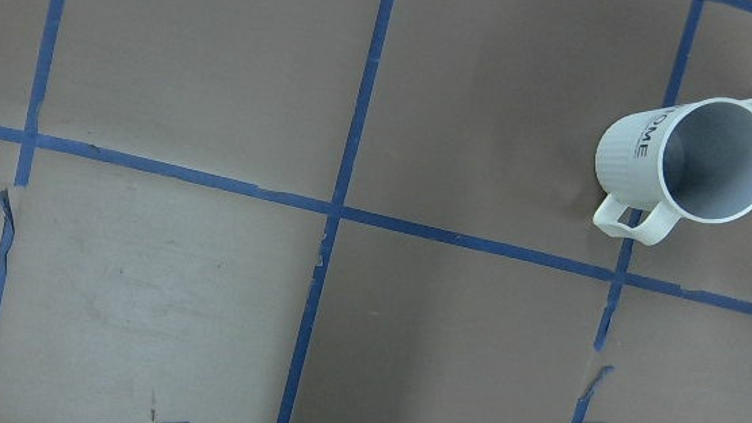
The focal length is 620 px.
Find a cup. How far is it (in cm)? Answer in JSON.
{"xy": [678, 164], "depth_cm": 50.4}
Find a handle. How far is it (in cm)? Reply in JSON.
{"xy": [654, 229], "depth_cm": 42.5}
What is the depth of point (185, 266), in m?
0.49
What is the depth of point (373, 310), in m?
0.50
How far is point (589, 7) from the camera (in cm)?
49.1
